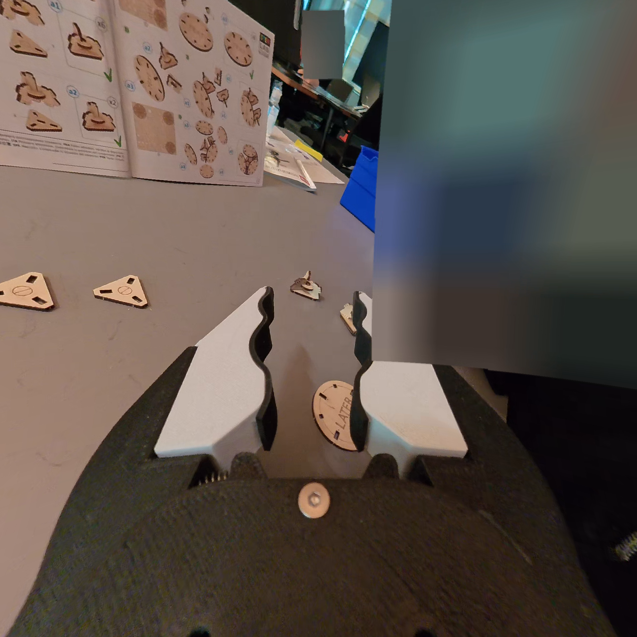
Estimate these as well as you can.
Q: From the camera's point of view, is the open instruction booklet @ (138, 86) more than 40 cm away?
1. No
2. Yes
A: 1. No
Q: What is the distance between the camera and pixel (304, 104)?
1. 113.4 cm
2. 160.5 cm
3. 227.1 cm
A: 3. 227.1 cm
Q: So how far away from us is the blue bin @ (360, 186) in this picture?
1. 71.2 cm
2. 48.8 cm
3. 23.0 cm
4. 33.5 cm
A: 2. 48.8 cm
